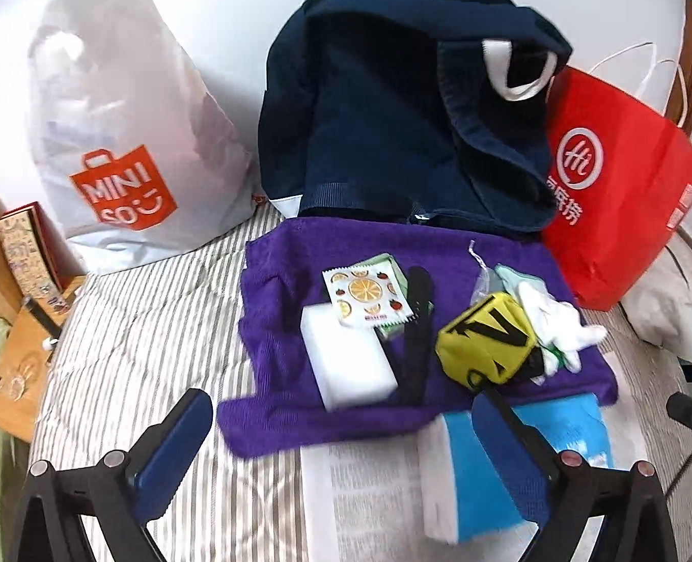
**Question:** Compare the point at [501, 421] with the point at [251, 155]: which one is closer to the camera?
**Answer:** Pretty sure it's the point at [501, 421].

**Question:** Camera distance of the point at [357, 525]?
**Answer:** Around 17.1 centimetres.

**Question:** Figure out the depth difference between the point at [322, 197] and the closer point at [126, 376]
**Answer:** Something like 8.1 centimetres.

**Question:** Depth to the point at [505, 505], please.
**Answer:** About 13.6 centimetres.

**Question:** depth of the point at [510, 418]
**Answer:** About 8.1 centimetres.

